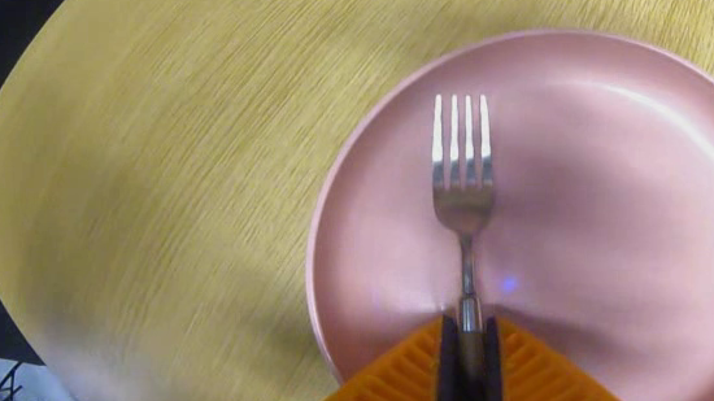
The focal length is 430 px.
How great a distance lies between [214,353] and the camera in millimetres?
188

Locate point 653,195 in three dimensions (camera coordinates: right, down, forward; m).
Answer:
(0.121, 0.001, 0.145)

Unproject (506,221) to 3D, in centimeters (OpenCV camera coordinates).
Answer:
(5.8, 1.0, 16.0)

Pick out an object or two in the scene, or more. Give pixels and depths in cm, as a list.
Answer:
- wooden table [191, 97]: 22.0 cm
- pink plate [657, 188]: 14.5 cm
- metal fork [462, 175]: 16.0 cm

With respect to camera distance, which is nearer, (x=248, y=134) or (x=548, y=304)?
(x=548, y=304)

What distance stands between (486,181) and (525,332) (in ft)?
0.22

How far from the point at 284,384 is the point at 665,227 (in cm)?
18.3

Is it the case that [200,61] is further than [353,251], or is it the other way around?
[200,61]

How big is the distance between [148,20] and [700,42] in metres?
0.35

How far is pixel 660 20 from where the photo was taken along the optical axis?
16.7 centimetres

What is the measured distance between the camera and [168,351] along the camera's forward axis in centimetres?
19.4

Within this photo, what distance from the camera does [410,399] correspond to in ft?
0.32

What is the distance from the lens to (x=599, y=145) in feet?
0.51

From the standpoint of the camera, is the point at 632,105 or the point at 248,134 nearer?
the point at 632,105

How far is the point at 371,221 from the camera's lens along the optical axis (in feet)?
0.55

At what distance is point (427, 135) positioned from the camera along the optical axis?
0.17m

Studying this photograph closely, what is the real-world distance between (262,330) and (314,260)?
2.50 inches

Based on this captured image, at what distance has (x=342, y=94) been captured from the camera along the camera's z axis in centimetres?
19.9
